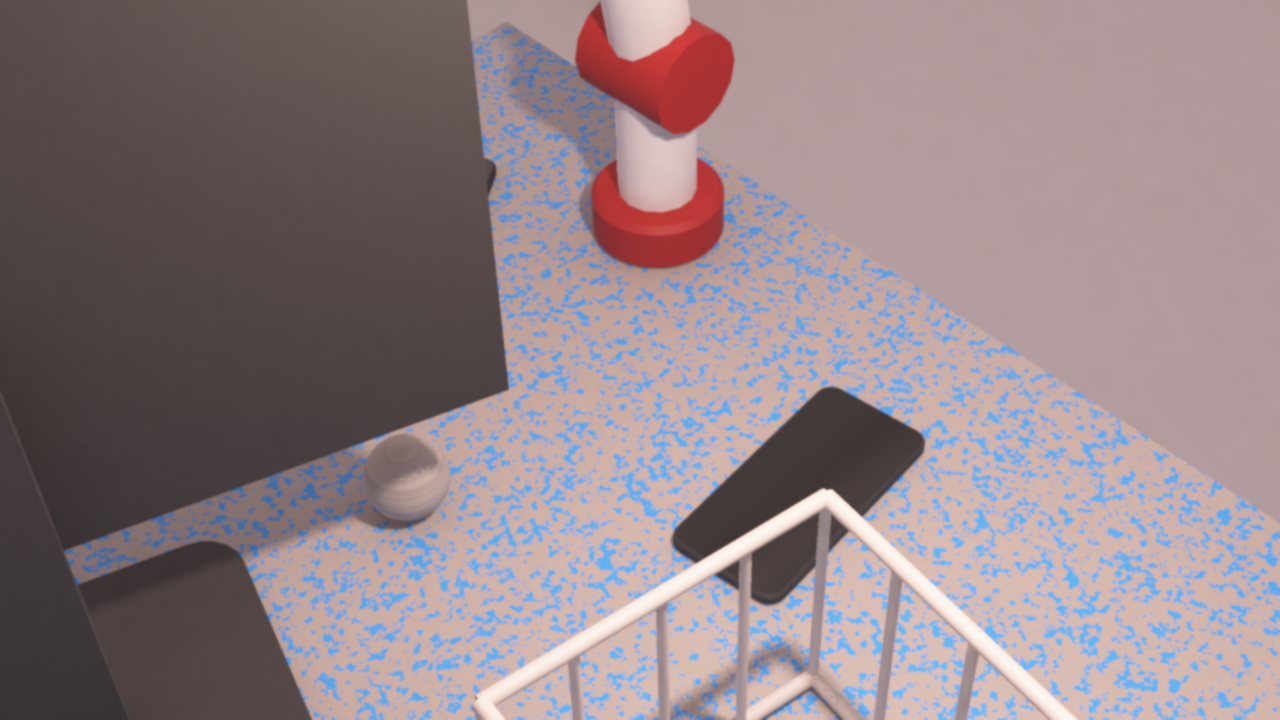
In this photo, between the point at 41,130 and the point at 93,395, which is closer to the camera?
the point at 41,130

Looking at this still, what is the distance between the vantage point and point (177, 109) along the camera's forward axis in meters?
0.71

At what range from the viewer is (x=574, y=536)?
100.2 cm

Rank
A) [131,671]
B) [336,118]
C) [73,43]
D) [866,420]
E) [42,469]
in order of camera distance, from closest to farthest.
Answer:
[73,43] → [336,118] → [42,469] → [131,671] → [866,420]

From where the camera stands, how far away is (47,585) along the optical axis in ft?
2.64

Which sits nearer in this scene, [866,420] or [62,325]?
[62,325]

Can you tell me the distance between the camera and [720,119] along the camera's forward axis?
2.46 metres

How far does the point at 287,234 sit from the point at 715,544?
32.6cm

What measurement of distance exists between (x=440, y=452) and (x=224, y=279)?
0.25 metres

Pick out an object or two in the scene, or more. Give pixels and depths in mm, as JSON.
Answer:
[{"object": "ball", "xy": [406, 476], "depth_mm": 980}]

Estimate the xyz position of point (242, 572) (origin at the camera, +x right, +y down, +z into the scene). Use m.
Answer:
(-0.215, 0.115, 0.977)

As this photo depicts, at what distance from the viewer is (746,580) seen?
0.82 m

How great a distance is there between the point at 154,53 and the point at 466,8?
12.8 centimetres

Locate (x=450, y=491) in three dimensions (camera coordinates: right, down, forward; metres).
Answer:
(-0.108, 0.075, 1.028)

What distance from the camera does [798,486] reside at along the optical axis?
101.3 centimetres

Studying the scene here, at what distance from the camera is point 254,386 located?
0.82m

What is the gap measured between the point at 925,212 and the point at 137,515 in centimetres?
160.9

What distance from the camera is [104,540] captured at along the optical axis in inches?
39.70
